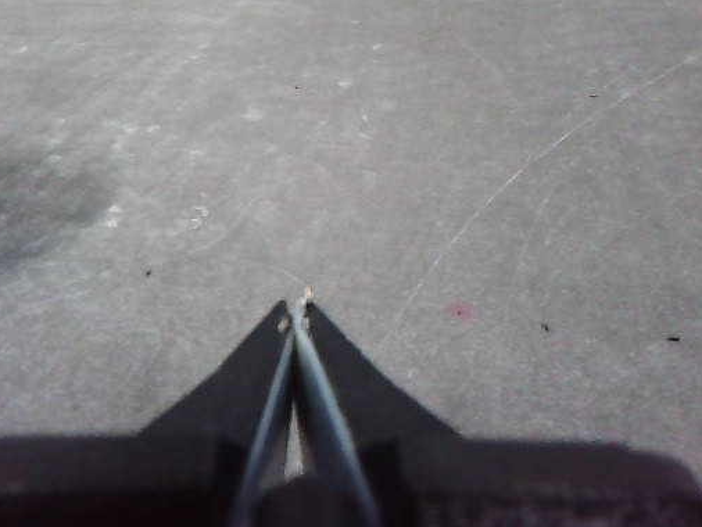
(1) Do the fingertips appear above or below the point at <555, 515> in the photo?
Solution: The fingertips appear above the point at <555, 515> in the photo.
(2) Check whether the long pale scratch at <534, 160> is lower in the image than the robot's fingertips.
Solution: No.
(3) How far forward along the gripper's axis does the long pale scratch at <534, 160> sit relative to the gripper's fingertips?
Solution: Around 0.263 m forward.
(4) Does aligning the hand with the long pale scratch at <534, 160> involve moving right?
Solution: Yes
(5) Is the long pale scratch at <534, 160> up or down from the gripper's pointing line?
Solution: The gripper should go down.
